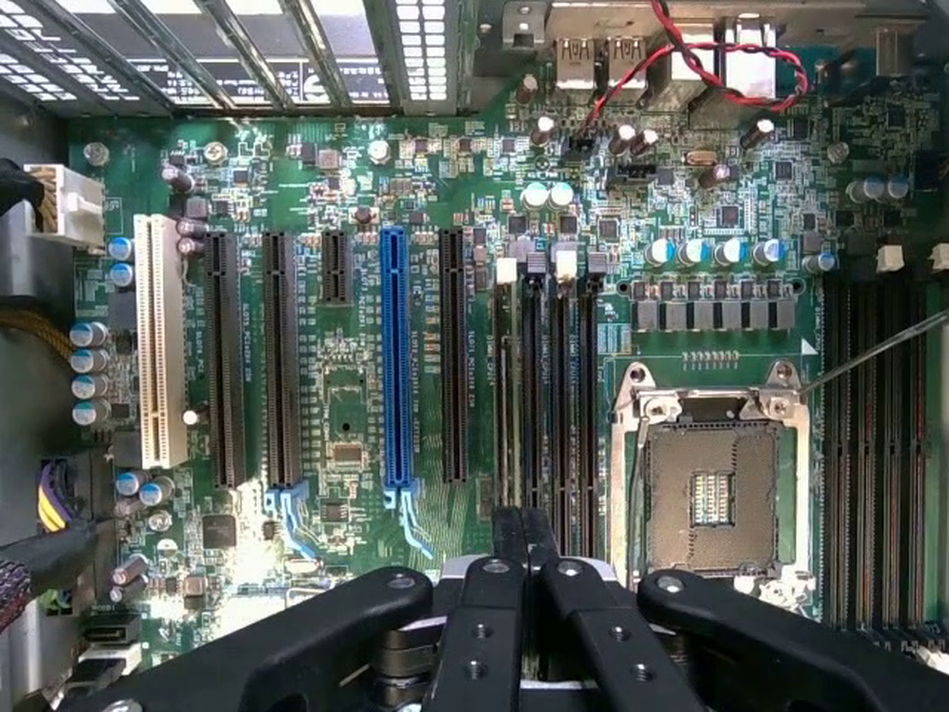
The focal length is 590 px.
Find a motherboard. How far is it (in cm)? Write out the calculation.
Location: (390, 330)
Edges: (84, 390), (825, 337)
Apparent span = √((825 − 84)² + (390 − 337)²) = 743 px
Actual span ≈ 27.1 cm
Depth = focal length × actual span / apparent span = 590 × 27.1 / 743 = 21.5 cm
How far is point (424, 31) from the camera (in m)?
0.155
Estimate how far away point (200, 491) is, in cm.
21.4
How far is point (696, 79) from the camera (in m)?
0.187
